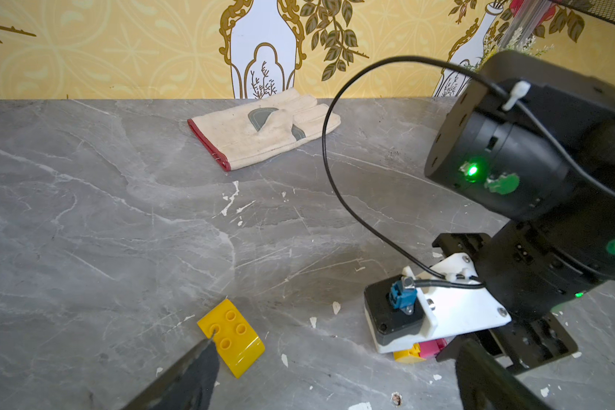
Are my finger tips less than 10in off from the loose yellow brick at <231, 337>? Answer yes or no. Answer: Yes
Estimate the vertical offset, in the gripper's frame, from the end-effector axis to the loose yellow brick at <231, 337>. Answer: 4.2in down
